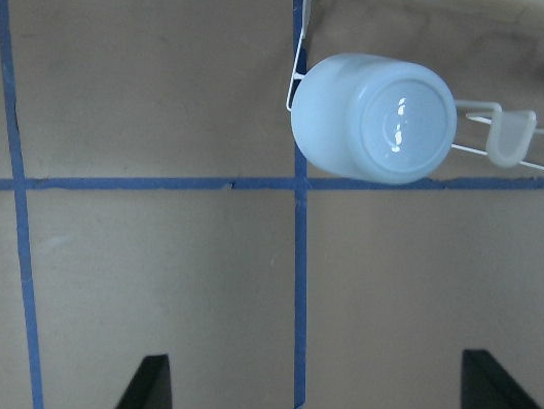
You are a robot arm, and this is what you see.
<question>What's the depth to the point at 204,285? Report lengths in cm. Round it. Use a full sentence.</question>
<answer>The range from the camera to the point at 204,285 is 41 centimeters.</answer>
<question>Which sits closer to the camera, the point at 460,336 or the point at 352,118, in this frame? Use a full sentence.</question>
<answer>Of the point at 460,336 and the point at 352,118, the lower depth value goes to the point at 352,118.</answer>
<question>Give me the depth of the point at 507,355. Report lengths in cm. Round it. Use a full sentence.</question>
<answer>Looking through the camera, the point at 507,355 is about 40 centimeters away.</answer>
<question>Straight-line distance, the point at 238,150 to the point at 7,94? Report lengths in cm. Round it. Reply in plain English.</question>
<answer>Straight-line distance, the point at 238,150 to the point at 7,94: 20 centimeters.</answer>
<question>How far is the point at 204,285 from the point at 268,297? Report lengths in cm. Round it. Use a full sentence.</question>
<answer>distance from the point at 204,285 to the point at 268,297 is roughly 6 centimeters</answer>
<question>Depth reading at the point at 238,150? Report lengths in cm. Round it. Use a full sentence.</question>
<answer>From where the picture was taken, the point at 238,150 is about 39 centimeters away.</answer>
<question>Tell me the distance from the viewpoint to the point at 7,94. Report lengths in cm. Round it. Use a full sentence.</question>
<answer>From the viewpoint of this photo, the point at 7,94 is 39 centimeters away.</answer>
